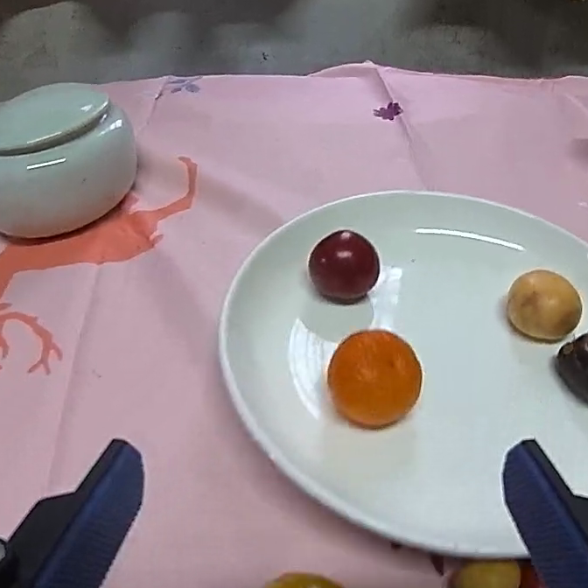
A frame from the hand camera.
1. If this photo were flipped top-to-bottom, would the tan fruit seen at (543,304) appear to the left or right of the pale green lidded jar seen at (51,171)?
right
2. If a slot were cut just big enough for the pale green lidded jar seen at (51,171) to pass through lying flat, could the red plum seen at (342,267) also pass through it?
yes
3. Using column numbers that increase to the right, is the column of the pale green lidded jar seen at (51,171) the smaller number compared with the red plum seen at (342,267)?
yes
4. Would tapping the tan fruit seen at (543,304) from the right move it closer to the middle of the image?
yes
